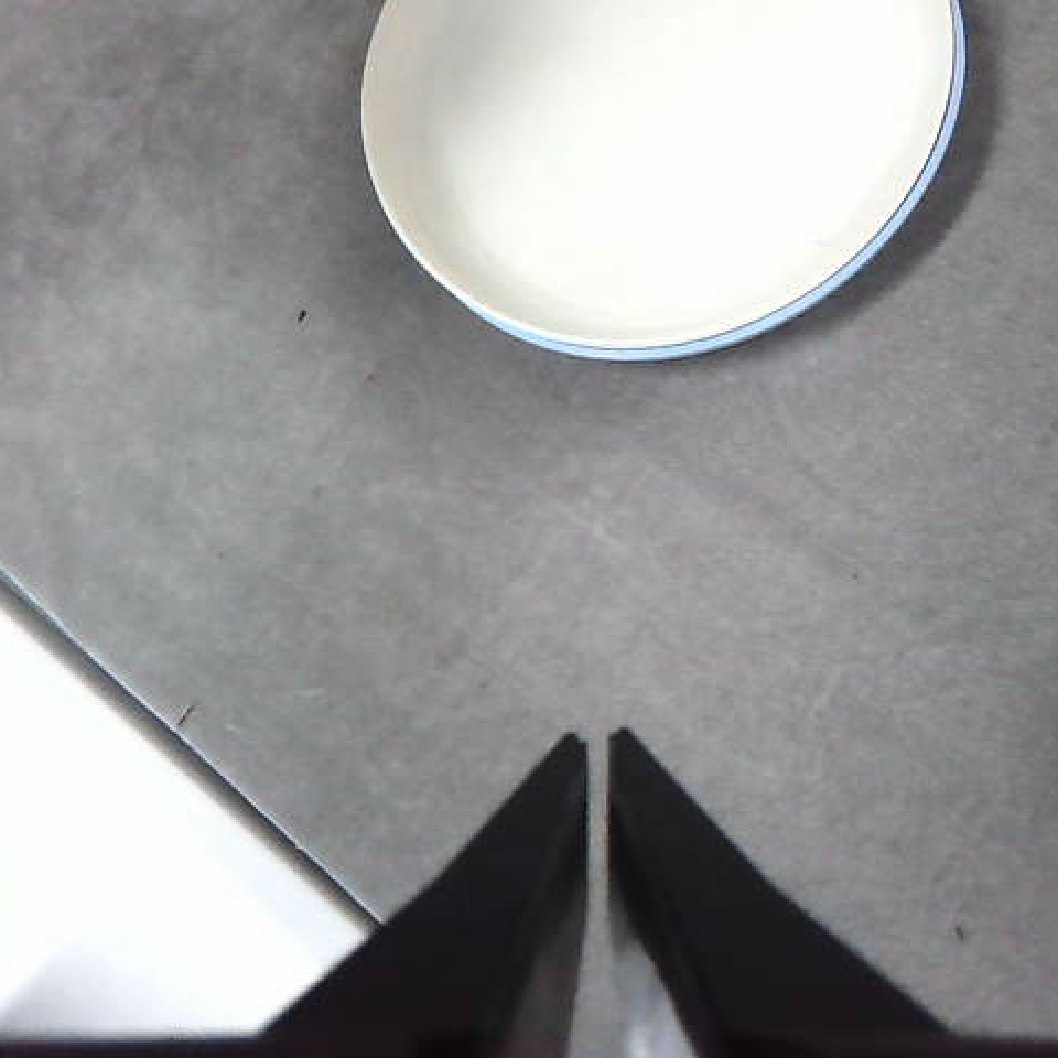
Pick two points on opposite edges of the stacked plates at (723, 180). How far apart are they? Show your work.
Actual span: about 19.0 cm
Edges: (373, 180), (931, 180)
Span in pixels = 931 - 373 = 558 px
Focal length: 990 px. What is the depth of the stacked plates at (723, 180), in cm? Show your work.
Depth = focal length * actual span / span in pixels = 990 * 19.0 / 558 = 33.7 cm
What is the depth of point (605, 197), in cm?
36.2
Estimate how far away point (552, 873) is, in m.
0.09
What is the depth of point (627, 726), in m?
0.32
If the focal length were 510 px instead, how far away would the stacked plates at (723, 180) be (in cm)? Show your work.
Depth = focal length * actual span / span in pixels = 510 * 19.0 / 558 = 17.4 cm
